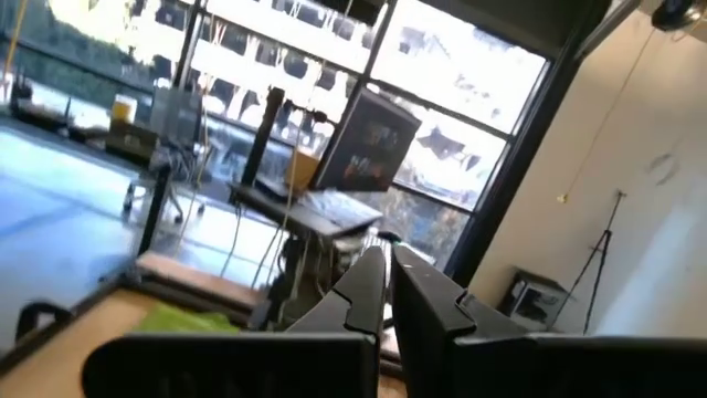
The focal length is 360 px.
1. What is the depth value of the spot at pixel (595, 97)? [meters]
2.99 metres
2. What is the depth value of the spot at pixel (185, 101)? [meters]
3.08 metres
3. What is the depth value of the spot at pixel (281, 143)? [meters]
3.28 metres
